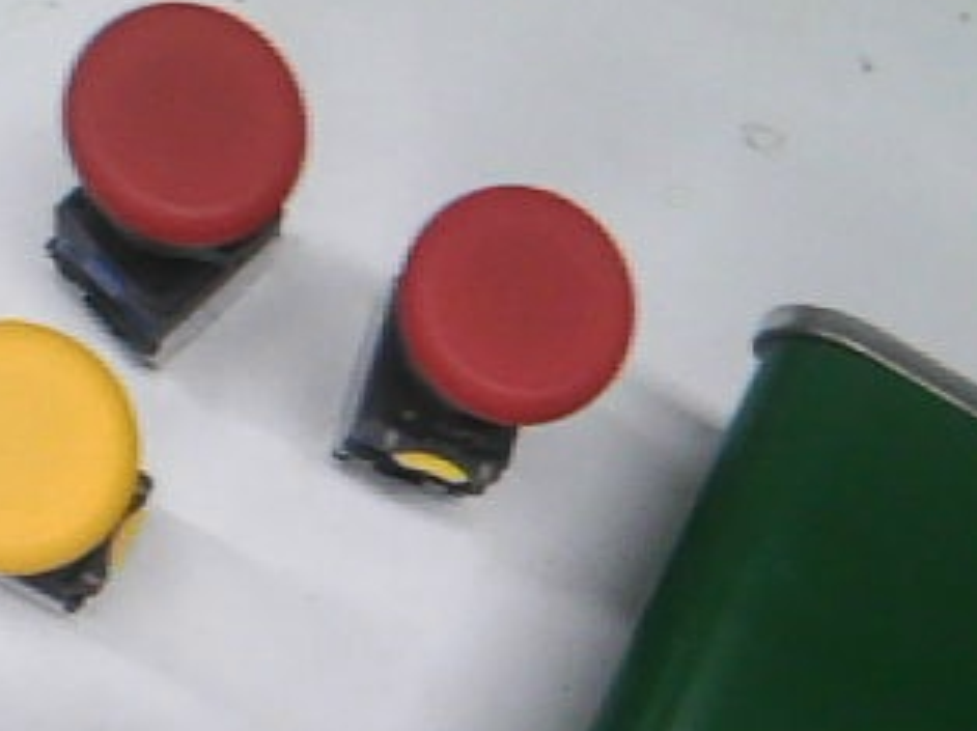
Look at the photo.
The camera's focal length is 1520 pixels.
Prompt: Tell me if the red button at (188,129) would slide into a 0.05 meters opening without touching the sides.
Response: yep

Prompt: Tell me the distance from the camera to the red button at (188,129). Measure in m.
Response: 0.239 meters

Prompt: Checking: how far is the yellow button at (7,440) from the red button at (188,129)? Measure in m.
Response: 0.057 meters

